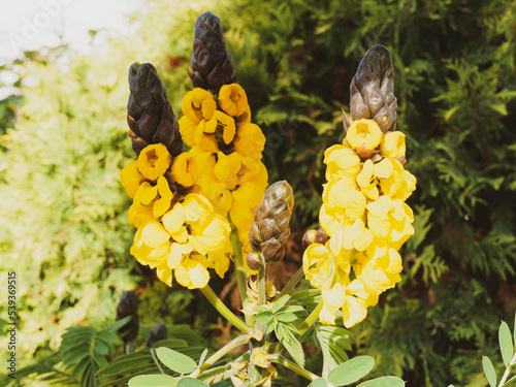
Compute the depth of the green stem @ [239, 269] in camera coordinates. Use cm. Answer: 40
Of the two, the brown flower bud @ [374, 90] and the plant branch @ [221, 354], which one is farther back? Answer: plant branch
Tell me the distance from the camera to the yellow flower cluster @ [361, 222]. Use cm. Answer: 32
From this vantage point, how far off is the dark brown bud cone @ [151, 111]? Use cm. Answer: 34
